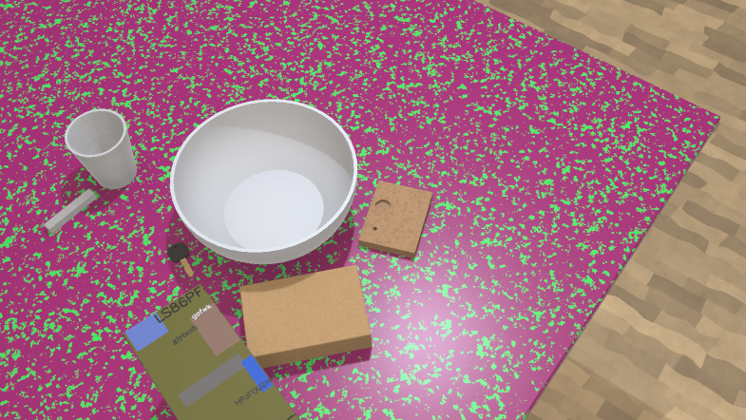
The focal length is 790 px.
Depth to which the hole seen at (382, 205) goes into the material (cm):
0.4 centimetres
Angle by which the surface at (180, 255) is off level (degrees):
1 deg
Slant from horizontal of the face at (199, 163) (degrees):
68 deg
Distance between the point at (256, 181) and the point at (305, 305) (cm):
19.4 centimetres
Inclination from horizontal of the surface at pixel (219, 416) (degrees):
0 deg
